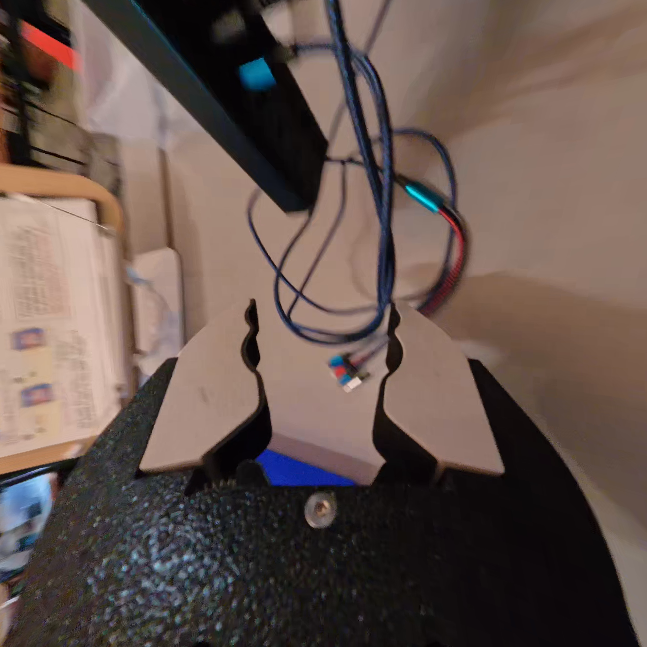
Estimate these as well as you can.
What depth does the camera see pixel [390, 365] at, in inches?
4.2 in
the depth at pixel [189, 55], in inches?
3.4 in
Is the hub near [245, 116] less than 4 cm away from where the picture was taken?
no
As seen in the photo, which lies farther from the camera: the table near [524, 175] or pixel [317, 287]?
pixel [317, 287]
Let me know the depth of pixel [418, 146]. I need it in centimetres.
21.0 cm
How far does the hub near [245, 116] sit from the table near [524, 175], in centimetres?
17.3 cm
